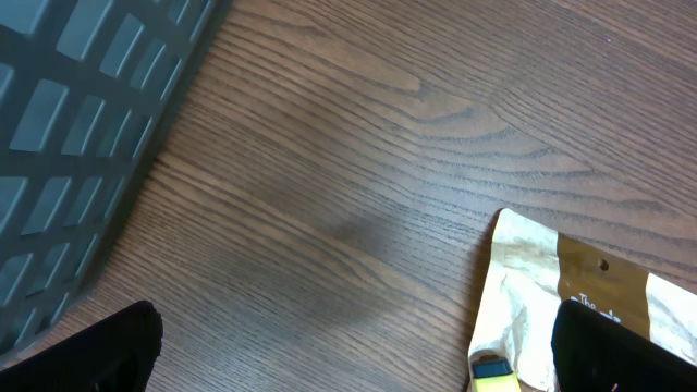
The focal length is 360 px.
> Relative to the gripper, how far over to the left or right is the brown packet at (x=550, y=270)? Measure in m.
right: 0.128 m
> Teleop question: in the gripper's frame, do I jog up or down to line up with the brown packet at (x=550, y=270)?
down
